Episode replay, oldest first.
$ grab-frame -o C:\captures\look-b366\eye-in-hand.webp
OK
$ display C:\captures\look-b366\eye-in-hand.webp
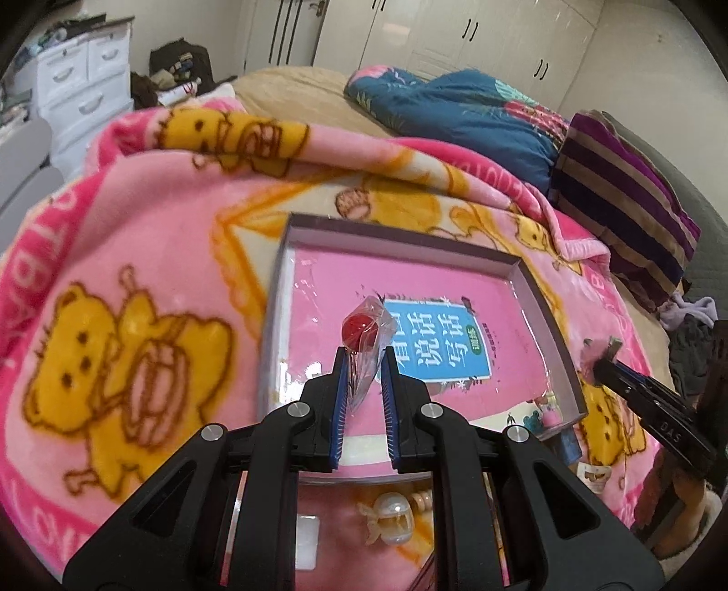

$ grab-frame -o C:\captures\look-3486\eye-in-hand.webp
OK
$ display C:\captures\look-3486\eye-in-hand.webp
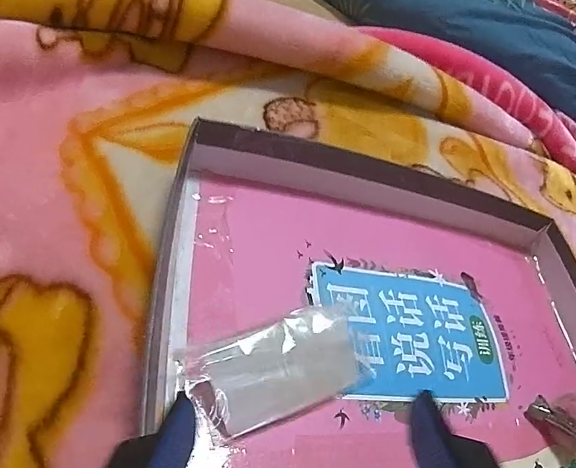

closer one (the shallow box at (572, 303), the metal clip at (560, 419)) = metal clip
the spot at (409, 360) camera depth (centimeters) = 22.5
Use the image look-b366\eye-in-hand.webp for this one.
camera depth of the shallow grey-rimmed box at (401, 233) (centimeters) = 29.4
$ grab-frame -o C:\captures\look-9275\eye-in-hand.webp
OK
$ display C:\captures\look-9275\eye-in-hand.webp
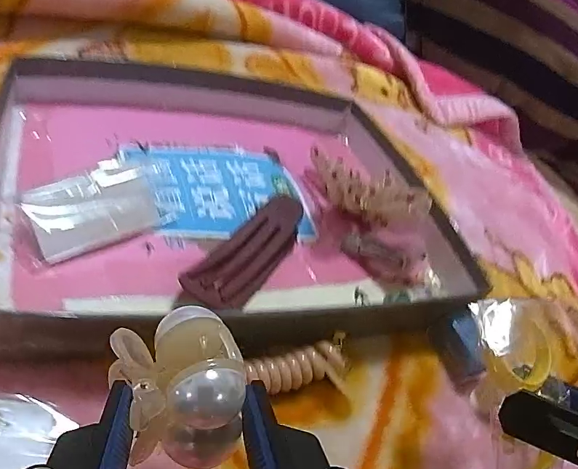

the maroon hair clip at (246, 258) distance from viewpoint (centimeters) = 24.5
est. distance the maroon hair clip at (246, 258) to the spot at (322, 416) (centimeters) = 9.4
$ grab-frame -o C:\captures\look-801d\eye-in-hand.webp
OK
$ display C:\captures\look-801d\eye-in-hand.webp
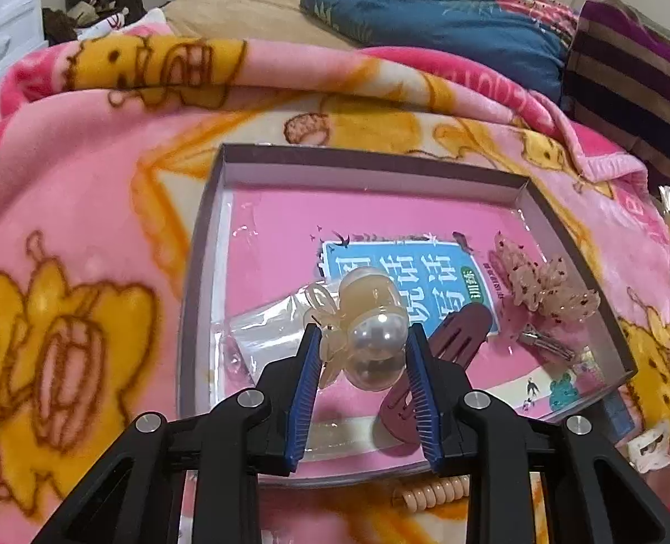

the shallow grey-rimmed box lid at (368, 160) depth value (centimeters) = 27.5
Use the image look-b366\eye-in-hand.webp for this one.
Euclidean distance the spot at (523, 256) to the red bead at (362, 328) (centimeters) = 39.7
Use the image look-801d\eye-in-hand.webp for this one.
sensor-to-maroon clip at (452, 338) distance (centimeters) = 20.4
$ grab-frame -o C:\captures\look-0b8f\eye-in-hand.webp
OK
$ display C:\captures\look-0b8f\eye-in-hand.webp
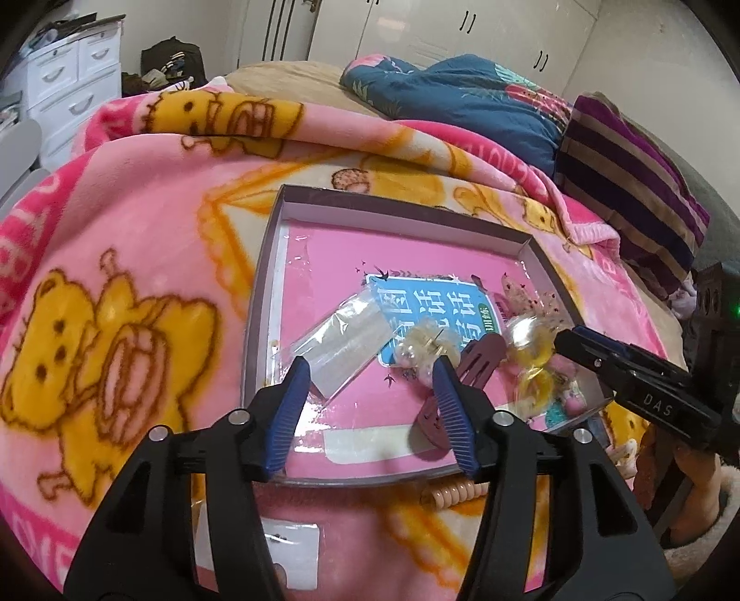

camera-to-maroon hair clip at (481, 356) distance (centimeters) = 20.0
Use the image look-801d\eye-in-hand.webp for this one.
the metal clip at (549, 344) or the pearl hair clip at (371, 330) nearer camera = pearl hair clip
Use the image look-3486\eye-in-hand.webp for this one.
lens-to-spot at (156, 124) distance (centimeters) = 29.8
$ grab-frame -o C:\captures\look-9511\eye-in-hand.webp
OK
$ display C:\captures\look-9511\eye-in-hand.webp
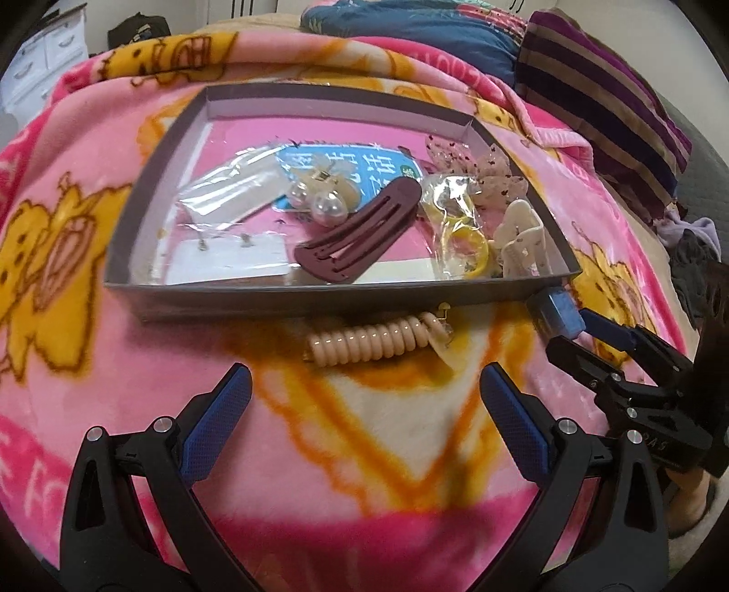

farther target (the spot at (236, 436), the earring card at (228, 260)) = earring card at (228, 260)
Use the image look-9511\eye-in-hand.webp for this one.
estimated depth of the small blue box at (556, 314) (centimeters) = 16.2
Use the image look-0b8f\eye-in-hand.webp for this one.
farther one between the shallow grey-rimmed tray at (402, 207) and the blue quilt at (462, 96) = blue quilt
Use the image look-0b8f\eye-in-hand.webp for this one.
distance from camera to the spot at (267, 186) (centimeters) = 28.4
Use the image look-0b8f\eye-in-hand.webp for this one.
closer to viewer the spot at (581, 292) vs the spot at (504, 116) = spot at (581, 292)
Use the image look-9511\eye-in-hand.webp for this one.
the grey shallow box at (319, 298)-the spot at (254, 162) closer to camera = grey shallow box at (319, 298)
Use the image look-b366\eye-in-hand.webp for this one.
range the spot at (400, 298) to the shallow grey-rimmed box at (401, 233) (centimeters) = 7.1
